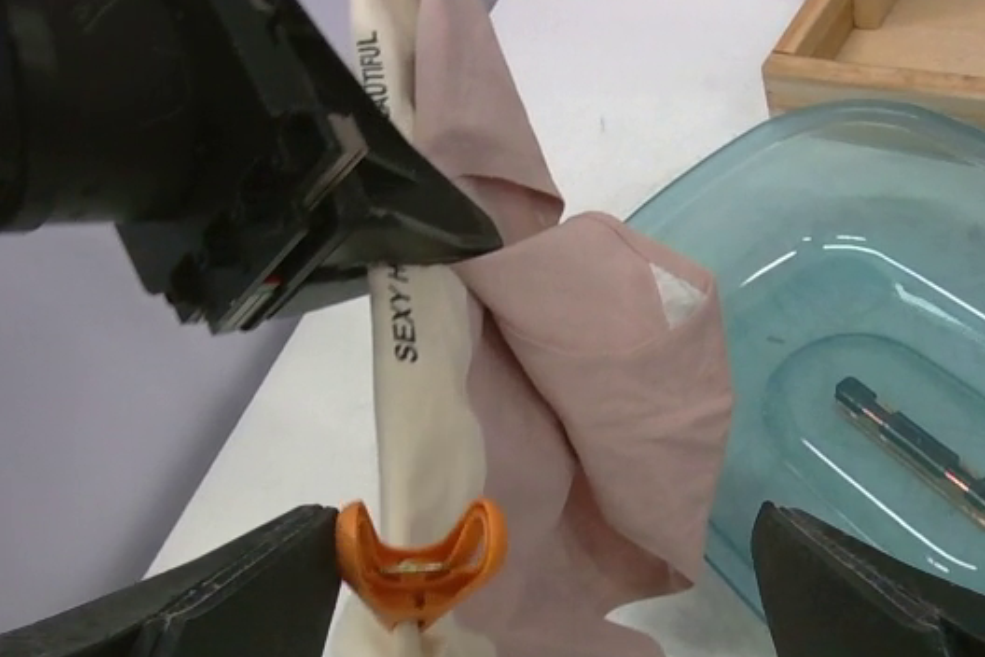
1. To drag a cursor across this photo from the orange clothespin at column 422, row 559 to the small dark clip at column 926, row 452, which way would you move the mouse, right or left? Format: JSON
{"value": "right"}
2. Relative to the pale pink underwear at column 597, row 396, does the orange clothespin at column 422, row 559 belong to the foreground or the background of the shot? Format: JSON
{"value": "the foreground"}
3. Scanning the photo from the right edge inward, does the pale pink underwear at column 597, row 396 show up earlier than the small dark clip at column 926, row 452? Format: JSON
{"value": "no"}
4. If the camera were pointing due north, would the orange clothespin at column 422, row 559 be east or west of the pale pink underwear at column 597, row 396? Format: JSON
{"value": "west"}
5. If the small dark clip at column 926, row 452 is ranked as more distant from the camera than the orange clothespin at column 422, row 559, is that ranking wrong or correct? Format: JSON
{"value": "correct"}
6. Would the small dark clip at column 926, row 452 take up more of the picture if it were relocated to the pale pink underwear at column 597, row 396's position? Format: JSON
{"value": "yes"}
